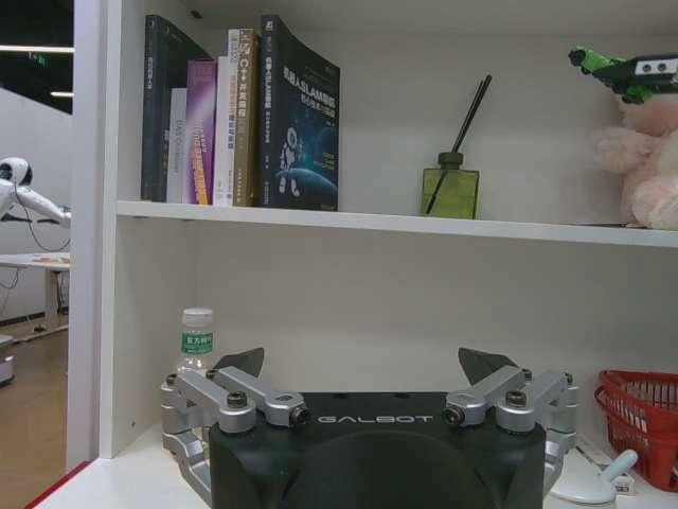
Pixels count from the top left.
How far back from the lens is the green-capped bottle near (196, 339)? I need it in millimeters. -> 542 mm from the camera.
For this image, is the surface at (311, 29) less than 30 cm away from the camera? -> Nope
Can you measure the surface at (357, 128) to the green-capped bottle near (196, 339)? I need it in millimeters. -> Straight line: 421 mm.
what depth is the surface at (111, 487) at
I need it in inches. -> Roughly 19.0 in from the viewpoint.
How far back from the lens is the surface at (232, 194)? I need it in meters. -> Maybe 0.545 m.
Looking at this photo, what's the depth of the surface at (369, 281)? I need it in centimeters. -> I'd estimate 72.2 cm.
